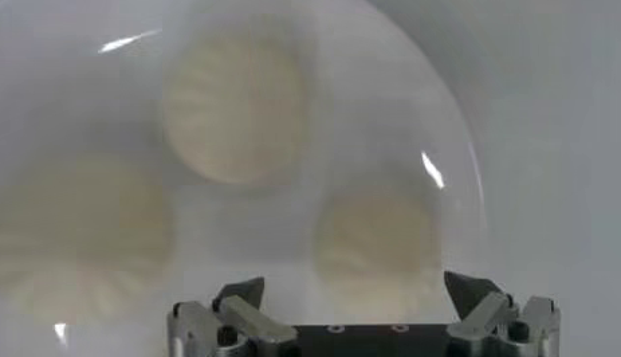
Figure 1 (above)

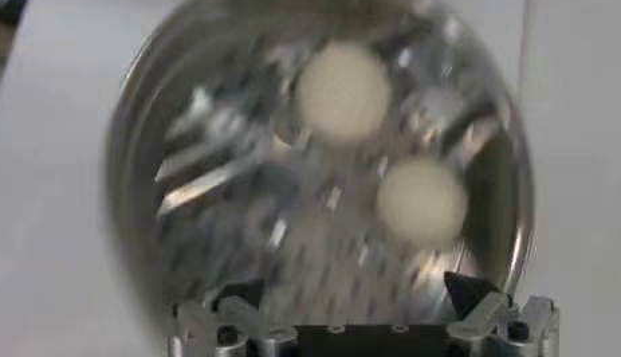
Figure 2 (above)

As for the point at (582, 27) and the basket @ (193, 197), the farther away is the point at (582, 27).
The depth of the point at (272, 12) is 34.3 centimeters.
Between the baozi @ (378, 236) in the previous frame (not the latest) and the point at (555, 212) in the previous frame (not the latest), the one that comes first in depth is the baozi @ (378, 236) in the previous frame (not the latest).
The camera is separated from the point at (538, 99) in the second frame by 58.9 centimeters.
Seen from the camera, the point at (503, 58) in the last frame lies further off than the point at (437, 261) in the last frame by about 24.8 centimeters.
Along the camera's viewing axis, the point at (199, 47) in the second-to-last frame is 23.9 centimeters out.
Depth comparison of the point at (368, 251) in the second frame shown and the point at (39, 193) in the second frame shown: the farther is the point at (39, 193) in the second frame shown.
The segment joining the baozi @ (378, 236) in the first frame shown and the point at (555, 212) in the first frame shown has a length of 15.4 centimeters.
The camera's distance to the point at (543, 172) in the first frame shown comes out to 32.2 centimeters.
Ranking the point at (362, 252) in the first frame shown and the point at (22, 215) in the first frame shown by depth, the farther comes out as the point at (362, 252) in the first frame shown.
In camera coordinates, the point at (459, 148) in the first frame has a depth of 26.9 centimeters.
